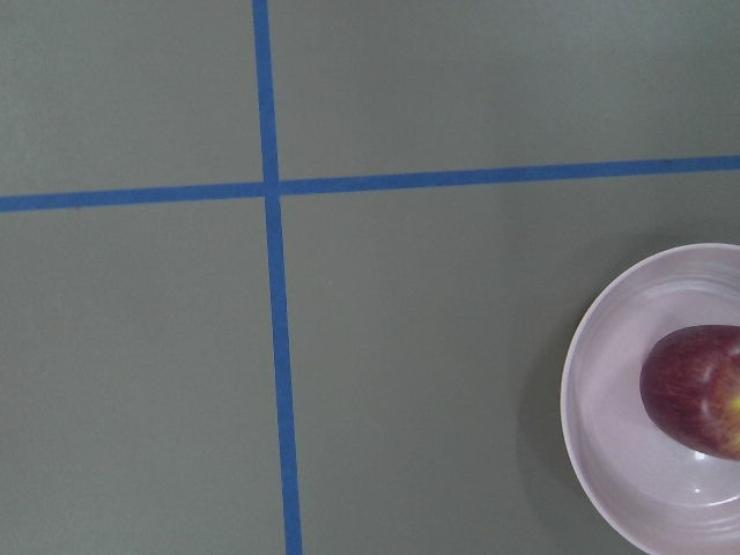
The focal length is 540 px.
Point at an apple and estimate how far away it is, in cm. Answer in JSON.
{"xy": [689, 378], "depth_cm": 29.7}
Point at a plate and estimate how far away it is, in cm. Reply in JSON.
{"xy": [668, 496], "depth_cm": 34.0}
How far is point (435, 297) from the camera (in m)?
0.348
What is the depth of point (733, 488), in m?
0.342
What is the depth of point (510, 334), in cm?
34.9
